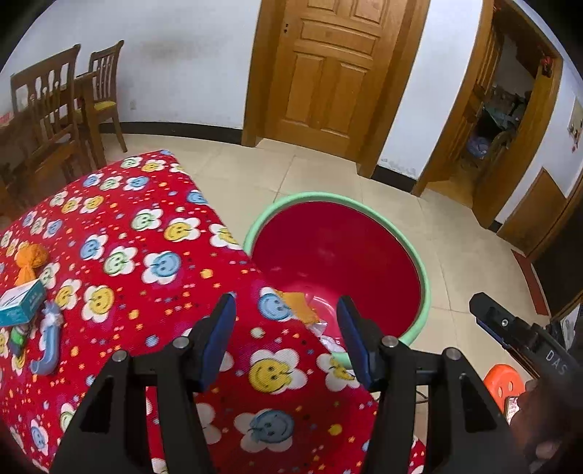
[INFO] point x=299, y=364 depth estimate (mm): 146
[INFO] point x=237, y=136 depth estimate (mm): 1505
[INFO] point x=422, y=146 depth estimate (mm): 1246
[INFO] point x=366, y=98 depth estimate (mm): 1291
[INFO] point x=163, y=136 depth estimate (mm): 1539
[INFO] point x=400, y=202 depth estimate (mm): 1399
